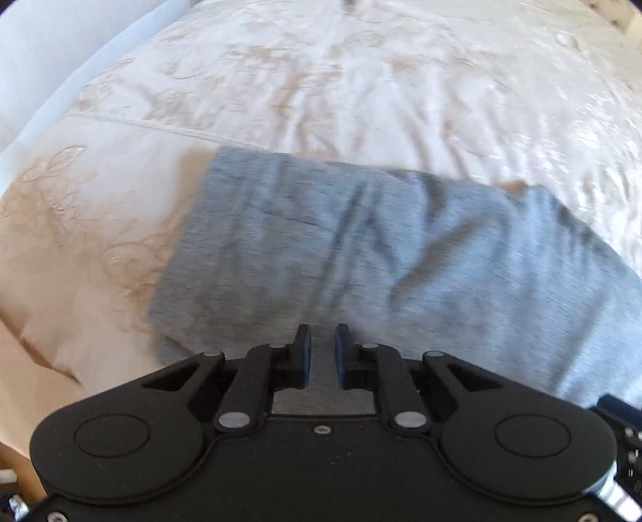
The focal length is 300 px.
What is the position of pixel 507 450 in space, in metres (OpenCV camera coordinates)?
(0.038, 0.039, 0.043)

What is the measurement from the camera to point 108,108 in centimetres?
26.6

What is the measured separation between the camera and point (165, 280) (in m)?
0.19

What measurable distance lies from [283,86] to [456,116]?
0.618 feet

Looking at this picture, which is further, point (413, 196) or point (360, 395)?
point (413, 196)

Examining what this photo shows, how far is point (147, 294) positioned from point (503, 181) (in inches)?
13.36

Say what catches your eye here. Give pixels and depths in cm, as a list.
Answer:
- cream embroidered bedspread (361, 80): 27.9 cm
- grey heathered pants (361, 257): 19.5 cm

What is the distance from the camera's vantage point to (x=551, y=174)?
25.6 cm

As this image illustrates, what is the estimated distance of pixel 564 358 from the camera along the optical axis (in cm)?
17.8

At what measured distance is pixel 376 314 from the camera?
0.18 m

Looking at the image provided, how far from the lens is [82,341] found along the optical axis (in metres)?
0.18

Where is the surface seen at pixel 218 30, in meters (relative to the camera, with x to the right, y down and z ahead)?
(-0.158, -0.347, 0.320)

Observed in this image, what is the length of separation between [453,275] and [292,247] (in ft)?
0.37

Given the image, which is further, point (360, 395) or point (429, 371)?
point (360, 395)

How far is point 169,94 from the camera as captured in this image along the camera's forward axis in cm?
26.8

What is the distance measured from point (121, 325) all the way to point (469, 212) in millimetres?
292

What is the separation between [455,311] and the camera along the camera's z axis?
19.0 centimetres

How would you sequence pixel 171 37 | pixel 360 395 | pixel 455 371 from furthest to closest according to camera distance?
pixel 171 37 → pixel 360 395 → pixel 455 371
